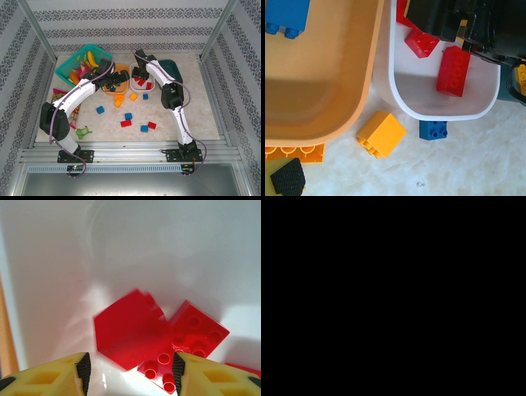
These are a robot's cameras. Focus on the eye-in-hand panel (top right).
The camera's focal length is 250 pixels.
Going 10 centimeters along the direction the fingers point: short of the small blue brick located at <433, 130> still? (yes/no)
yes
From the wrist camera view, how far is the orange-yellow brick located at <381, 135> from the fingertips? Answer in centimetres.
17 centimeters
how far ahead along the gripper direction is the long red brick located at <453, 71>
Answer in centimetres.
24 centimeters
